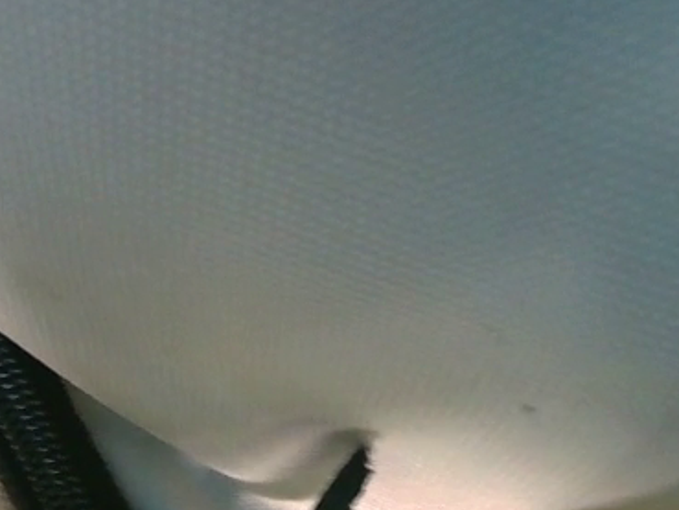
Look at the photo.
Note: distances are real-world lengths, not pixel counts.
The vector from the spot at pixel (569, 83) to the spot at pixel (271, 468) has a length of fifty-seven millimetres.
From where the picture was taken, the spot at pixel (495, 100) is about sixty-eight millimetres away.
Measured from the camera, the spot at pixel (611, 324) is seventy-three millimetres away.
